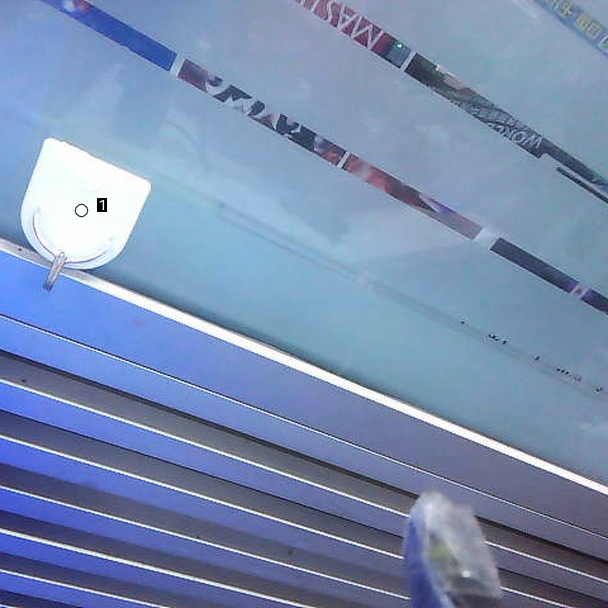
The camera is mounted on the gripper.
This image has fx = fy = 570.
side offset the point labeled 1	Left by 79 millimetres.
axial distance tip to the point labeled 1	232 millimetres.
